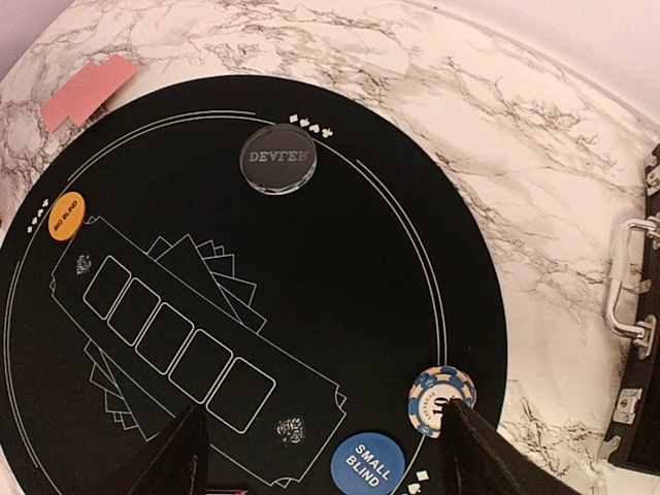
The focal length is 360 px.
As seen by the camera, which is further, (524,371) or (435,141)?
(435,141)

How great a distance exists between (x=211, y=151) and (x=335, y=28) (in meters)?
0.187

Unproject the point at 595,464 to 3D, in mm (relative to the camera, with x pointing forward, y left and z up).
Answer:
(183, -214, -172)

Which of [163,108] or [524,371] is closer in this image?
[524,371]

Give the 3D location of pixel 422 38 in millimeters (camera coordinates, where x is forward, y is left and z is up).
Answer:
(314, -103, 212)

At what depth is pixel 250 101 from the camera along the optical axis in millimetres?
298

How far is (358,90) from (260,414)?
0.272 meters

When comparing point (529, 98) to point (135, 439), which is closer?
point (135, 439)

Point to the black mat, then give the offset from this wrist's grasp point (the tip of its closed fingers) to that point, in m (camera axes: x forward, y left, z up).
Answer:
[361, 259], offset (0.153, -0.026, 0.042)

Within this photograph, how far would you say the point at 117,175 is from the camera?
0.286 meters

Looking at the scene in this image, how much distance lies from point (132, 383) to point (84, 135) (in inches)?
10.16

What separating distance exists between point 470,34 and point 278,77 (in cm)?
21.3

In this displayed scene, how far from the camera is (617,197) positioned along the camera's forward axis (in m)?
0.248

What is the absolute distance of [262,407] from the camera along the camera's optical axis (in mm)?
220

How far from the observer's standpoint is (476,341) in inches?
8.76

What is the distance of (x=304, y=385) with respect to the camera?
22.3cm

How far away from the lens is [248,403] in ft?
0.725

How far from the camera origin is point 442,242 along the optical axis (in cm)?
24.6
